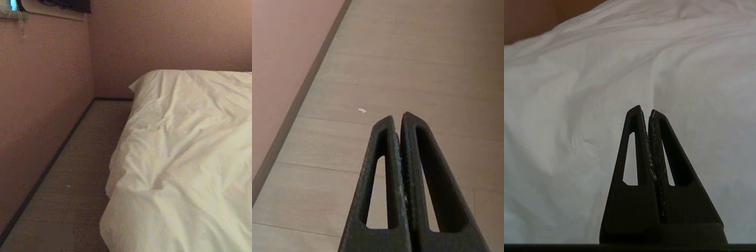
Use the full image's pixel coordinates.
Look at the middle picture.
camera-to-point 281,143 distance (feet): 3
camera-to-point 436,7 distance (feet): 5
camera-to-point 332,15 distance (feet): 5
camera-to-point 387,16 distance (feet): 5
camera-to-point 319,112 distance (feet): 4
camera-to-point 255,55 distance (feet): 3
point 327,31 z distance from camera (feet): 4
